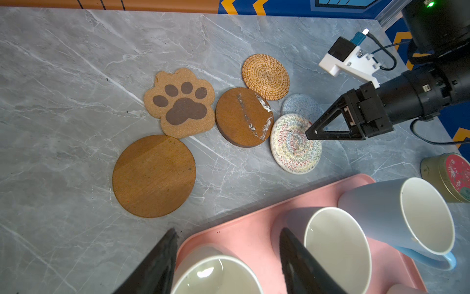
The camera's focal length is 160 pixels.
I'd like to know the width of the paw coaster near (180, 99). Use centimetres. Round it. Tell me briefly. Probably around 11cm.
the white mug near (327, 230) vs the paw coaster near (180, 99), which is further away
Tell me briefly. The paw coaster is further.
